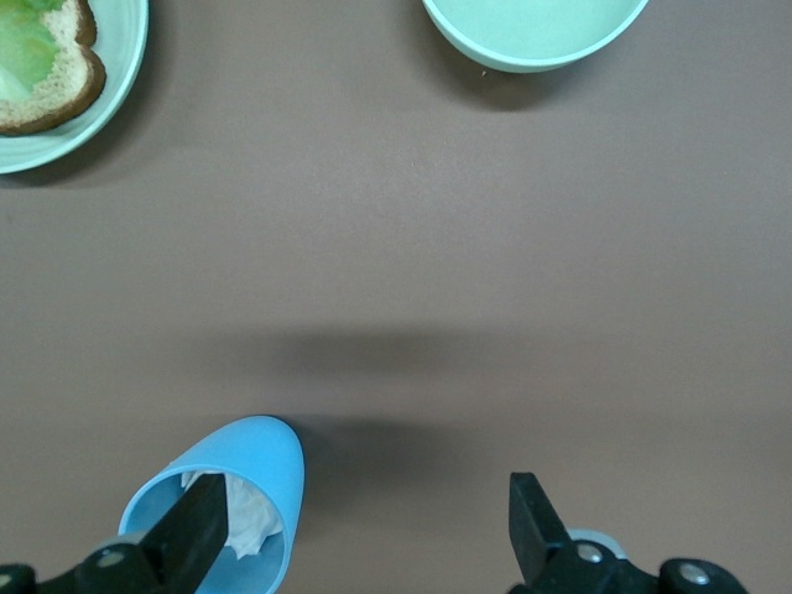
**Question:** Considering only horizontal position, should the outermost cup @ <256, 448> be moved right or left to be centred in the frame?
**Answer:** right

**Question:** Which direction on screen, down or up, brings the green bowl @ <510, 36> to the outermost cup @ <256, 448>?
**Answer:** down

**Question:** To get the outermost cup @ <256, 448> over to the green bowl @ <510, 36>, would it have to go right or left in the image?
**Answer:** right

